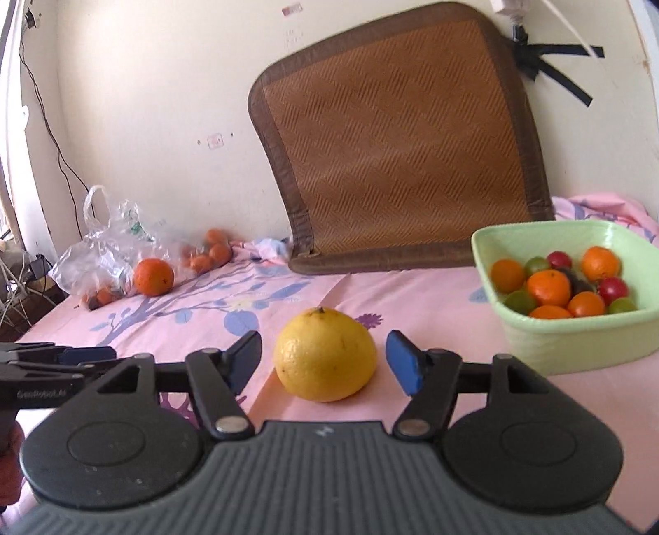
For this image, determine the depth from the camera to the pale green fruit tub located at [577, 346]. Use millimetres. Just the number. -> 123
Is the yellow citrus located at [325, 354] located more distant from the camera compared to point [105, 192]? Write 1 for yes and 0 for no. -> 0
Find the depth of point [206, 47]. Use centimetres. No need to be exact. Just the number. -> 41
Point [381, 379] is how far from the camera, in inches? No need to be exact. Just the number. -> 7
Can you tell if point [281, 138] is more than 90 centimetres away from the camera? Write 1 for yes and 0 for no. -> 0
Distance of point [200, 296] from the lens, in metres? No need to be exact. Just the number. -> 0.40
